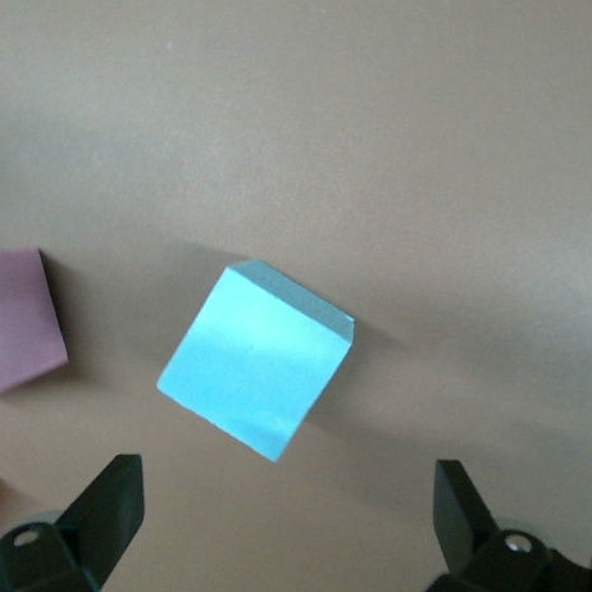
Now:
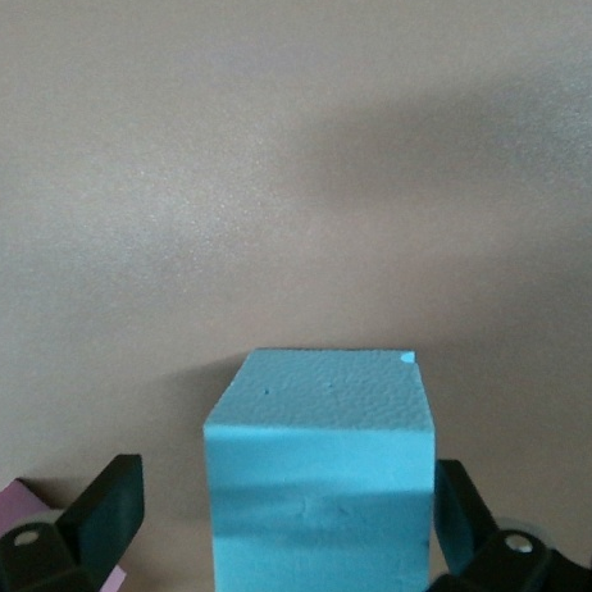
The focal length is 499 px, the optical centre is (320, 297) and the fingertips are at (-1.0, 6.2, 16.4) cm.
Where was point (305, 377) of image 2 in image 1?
[286, 288]
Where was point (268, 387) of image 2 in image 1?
[265, 277]
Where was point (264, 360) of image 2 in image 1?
[263, 266]
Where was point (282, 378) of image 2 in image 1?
[273, 280]
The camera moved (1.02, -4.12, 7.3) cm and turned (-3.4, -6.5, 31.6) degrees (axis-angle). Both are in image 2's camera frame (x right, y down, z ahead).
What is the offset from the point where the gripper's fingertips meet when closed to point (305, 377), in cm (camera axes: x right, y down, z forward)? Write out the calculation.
In image 1: (286, 288)
Lens distortion: small
With the camera's turn undone = (286, 288) rotated by (3.4, 6.5, -31.6) degrees = (332, 264)
Shift in y = 264 - 377 = -113 px
Pixels from centre = 264 - 297 = -33 px
Depth = (focal length * move down - pixels from centre * move ahead) / shift = (499 * (-4.12) - (-33) * 7.3) / (-113) = (-2055.88 - (-240.9)) / (-113) = -1814.98 / (-113) = 16.1 cm
Right of the camera = (x - centre x) * depth / focal length = (305 - 320) * 16.1 / 499 = -0.5 cm
Down from the camera = (y - centre y) * depth / focal length = (377 - 297) * 16.1 / 499 = 2.6 cm
Offset = (right, down, depth) - fingertips = (-0.5, 2.6, 16.1) - (-1.0, 6.2, 16.4) = (0.5, -3.6, -0.3) cm
Would closing now pinch that exact spot? no
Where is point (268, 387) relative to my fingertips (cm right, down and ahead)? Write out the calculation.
In image 1: (265, 277)
Lens distortion: small
With the camera's turn undone = (265, 277) rotated by (3.4, 6.5, -31.6) degrees = (309, 265)
Shift in y = 265 - 387 = -122 px
Pixels from centre = 265 - 297 = -32 px
Depth = (focal length * move down - pixels from centre * move ahead) / shift = (499 * (-4.12) - (-32) * 7.3) / (-122) = (-2055.88 - (-233.6)) / (-122) = -1822.28 / (-122) = 14.9 cm
Right of the camera = (x - centre x) * depth / focal length = (268 - 320) * 14.9 / 499 = -1.6 cm
Down from the camera = (y - centre y) * depth / focal length = (387 - 297) * 14.9 / 499 = 2.7 cm
Offset = (right, down, depth) - fingertips = (-1.6, 2.7, 14.9) - (-1.0, 6.2, 16.4) = (-0.6, -3.5, -1.5) cm
Would closing now pinch that exact spot? no
